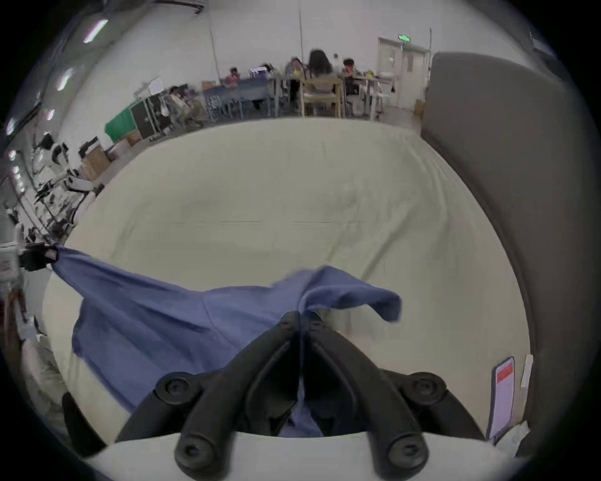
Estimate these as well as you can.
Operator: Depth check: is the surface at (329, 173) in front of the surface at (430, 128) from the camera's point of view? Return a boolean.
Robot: true
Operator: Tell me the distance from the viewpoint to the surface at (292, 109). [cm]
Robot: 302.7 cm.
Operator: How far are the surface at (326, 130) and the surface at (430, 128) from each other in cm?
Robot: Straight line: 51.8 cm.
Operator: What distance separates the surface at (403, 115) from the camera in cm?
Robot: Depth: 306.9 cm.
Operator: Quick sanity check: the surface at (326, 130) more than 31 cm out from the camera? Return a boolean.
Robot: true
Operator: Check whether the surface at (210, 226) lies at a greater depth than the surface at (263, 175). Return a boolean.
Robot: false
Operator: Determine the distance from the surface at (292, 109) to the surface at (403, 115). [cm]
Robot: Roughly 262.4 cm in a straight line.
